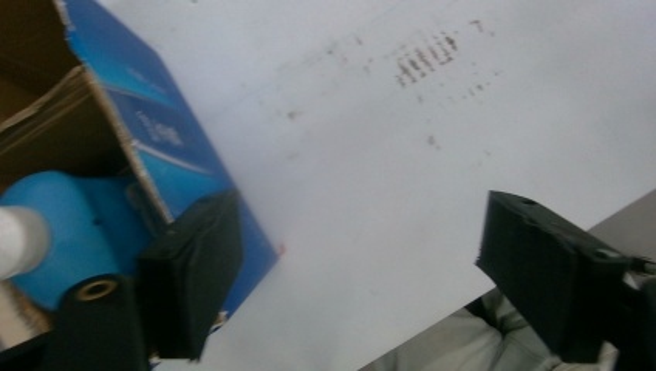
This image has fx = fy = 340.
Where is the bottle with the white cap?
Inside the open box
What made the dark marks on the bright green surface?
The surface with the dark marks is white, not green, and the photo doesn't show what made them.
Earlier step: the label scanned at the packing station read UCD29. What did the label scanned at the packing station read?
UCD29
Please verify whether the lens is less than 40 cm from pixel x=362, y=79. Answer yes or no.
Yes.
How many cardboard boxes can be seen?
One
